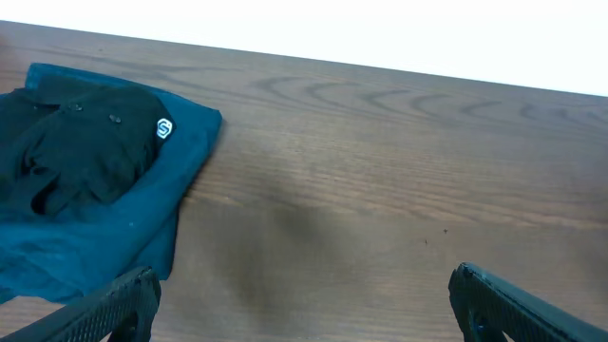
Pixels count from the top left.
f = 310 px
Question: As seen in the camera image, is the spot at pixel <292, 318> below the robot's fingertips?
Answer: Yes.

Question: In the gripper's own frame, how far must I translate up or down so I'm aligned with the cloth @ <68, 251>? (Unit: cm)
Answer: The up/down move of the end effector in its own frame that lines it up with the cloth @ <68, 251> is 11.4 centimetres down.

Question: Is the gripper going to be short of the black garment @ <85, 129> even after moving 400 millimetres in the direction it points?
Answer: no

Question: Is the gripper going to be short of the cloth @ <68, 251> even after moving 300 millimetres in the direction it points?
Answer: no

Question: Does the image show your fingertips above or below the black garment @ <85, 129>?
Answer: The fingertips appear below the black garment @ <85, 129> in the image.

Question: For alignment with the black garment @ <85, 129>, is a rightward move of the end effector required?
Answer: no

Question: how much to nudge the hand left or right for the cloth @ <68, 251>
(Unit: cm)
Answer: About 21.4 centimetres left.

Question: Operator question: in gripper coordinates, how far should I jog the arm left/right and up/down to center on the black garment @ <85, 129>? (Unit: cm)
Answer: The gripper should go 22.0 centimetres left and 2.4 centimetres down.

